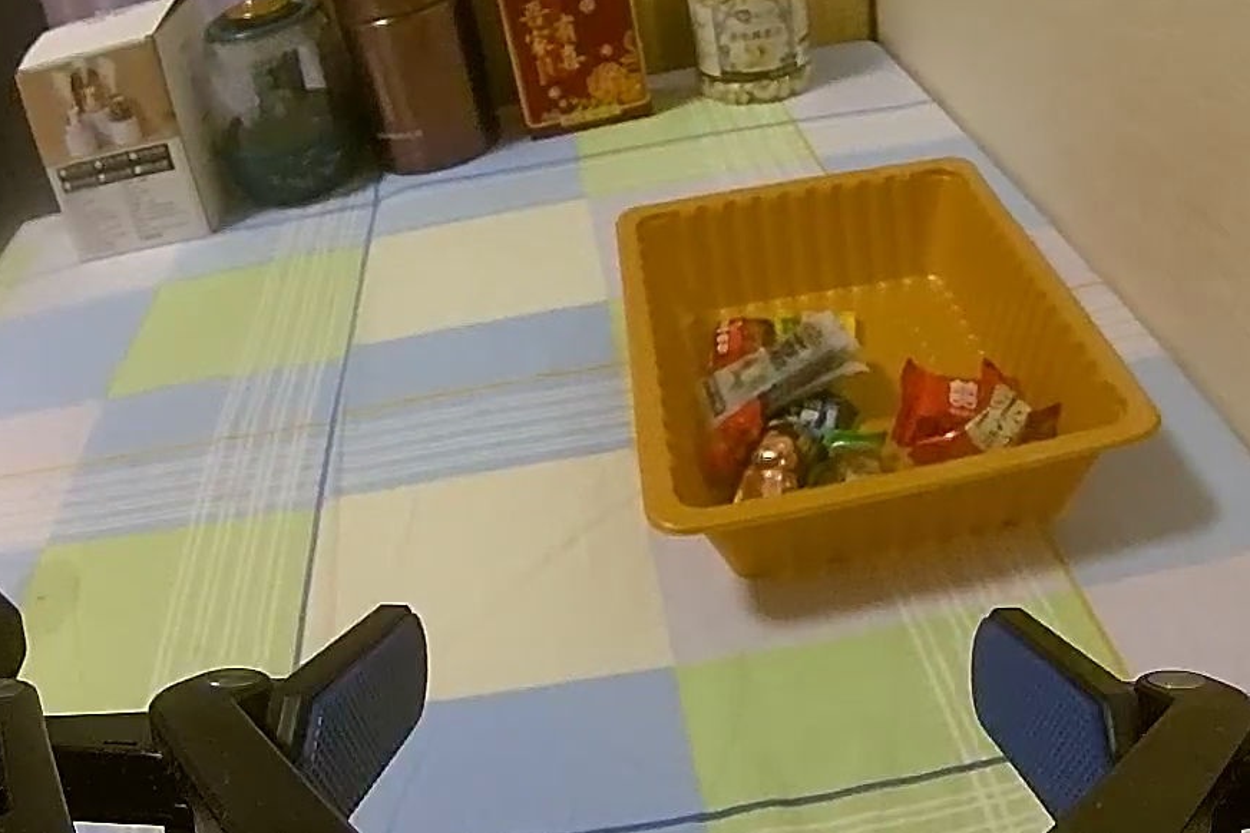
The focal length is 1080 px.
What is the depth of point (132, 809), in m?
0.080
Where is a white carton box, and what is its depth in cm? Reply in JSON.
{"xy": [109, 89], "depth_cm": 74.4}
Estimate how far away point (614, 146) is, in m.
0.853
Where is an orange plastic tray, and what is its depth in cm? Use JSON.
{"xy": [945, 284], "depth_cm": 63.5}
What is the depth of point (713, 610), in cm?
46.1
